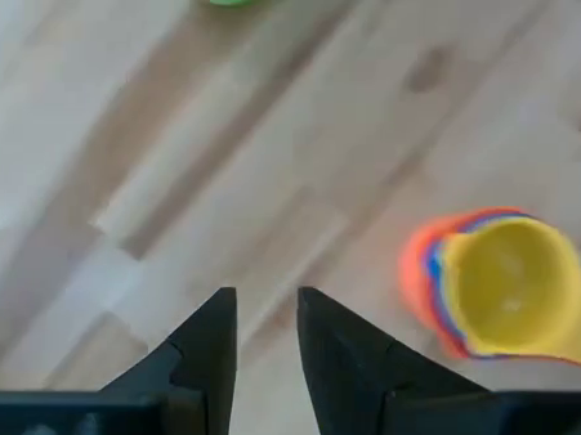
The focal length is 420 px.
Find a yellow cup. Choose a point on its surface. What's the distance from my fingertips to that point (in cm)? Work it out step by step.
Where the fingertips would meet: at (272, 308), depth ≈ 11.0 cm
Yellow cup: at (514, 286), depth ≈ 23.5 cm
Ahead = object depth - fingertip depth = 23.5 - 11.0 = 12.5 cm
Right of the fingertips ≈ 15.0 cm
Down from the fingertips ≈ 1.0 cm
Distance = √(ahead² + right² + down²) = √(12.5² + 15.0² + 1.0²) = 19.6 cm
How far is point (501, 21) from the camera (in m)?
0.276
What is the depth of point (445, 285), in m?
0.219
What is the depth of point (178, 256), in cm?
28.4
